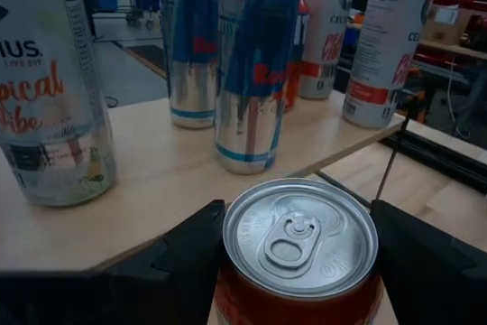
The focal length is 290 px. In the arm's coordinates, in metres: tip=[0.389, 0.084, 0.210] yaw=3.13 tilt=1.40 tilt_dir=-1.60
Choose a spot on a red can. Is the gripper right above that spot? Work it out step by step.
Red can: at (298, 278)
Where the gripper would land: (296, 216)
Error right in the image ≈ -0.001 m
Error up in the image ≈ -0.028 m
Image right, in the arm's axes = (cos(yaw), sin(yaw)) = (cos(3.13), sin(3.13)) = (-1.000, 0.012)
Image up, in the arm's axes = (-sin(yaw), cos(yaw)) = (-0.012, -1.000)
Move = error right * image right + error up * image up = -0.001 * (-1.000, 0.012) + (-0.028) * (-0.012, -1.000) = (0.001, 0.028) m
New position = tip + move = (0.389, 0.084) + (0.001, 0.028) = (0.390, 0.112) m
Distance to move = sqrt(0.001^2 + 0.028^2) = 0.028 m
Lined up (within 0.02 m)? 0.028 >= 0.02, so no
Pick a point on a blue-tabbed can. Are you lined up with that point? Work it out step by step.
Blue-tabbed can: at (256, 26)
Where the gripper would land: (296, 216)
Error right in the image ≈ -0.026 m
Error up in the image ≈ 0.109 m
Image right, in the arm's axes = (cos(yaw), sin(yaw)) = (cos(3.13), sin(3.13)) = (-1.000, 0.012)
Image up, in the arm's axes = (-sin(yaw), cos(yaw)) = (-0.012, -1.000)
Move = error right * image right + error up * image up = -0.026 * (-1.000, 0.012) + 0.109 * (-0.012, -1.000) = (0.025, -0.109) m
New position = tip + move = (0.389, 0.084) + (0.025, -0.109) = (0.414, -0.025) m
Distance to move = sqrt(0.025^2 + (-0.109)^2) = 0.112 m
Lined up (within 0.02 m)? 0.112 >= 0.02, so no
